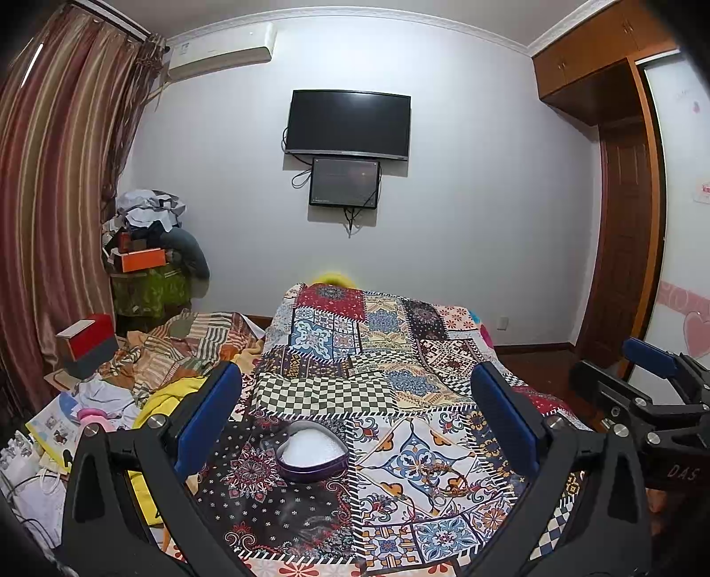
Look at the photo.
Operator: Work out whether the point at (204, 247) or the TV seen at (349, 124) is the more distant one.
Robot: The point at (204, 247)
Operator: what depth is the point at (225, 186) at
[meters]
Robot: Roughly 1.53 meters
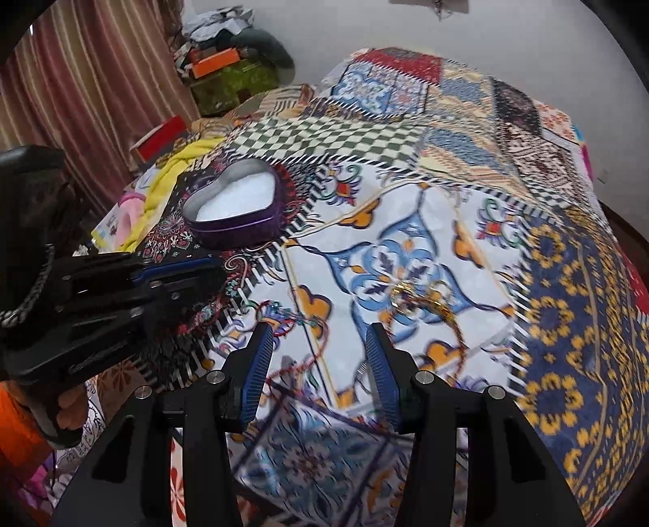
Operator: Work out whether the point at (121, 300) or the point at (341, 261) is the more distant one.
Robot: The point at (341, 261)
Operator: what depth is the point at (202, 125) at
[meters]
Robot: Roughly 0.80 meters
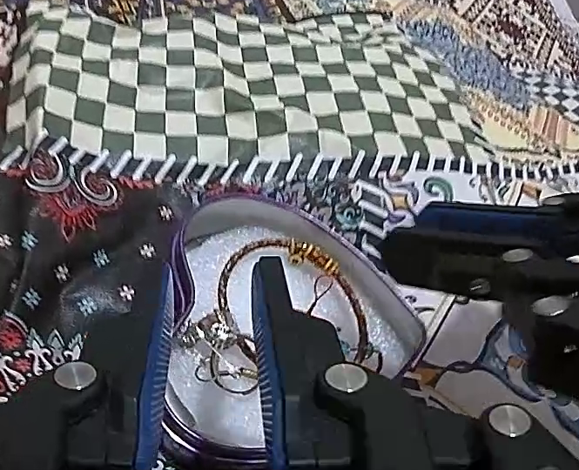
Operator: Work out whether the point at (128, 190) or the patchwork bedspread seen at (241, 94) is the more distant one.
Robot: The patchwork bedspread seen at (241, 94)
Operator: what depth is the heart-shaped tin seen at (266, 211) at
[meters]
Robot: Roughly 0.21 meters
